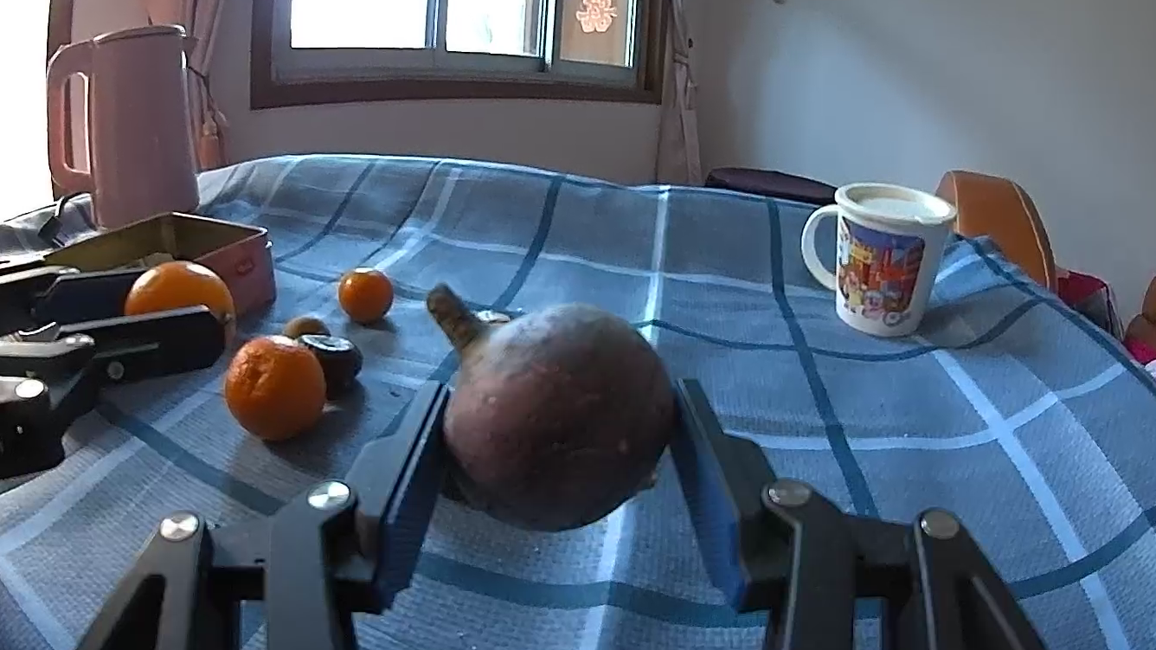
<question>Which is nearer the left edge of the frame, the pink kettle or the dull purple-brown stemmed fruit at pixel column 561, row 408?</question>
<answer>The pink kettle</answer>
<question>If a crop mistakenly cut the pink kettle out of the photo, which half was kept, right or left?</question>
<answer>Right</answer>
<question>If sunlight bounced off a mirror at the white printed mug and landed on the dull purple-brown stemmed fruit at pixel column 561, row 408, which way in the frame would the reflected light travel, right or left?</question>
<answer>Left</answer>
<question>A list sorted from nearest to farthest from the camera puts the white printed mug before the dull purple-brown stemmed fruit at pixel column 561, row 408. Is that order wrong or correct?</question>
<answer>Wrong</answer>
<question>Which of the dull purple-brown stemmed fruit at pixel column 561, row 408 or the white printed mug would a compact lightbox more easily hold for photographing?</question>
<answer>The dull purple-brown stemmed fruit</answer>
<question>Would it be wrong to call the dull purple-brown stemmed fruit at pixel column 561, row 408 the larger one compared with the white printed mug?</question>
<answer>Yes</answer>
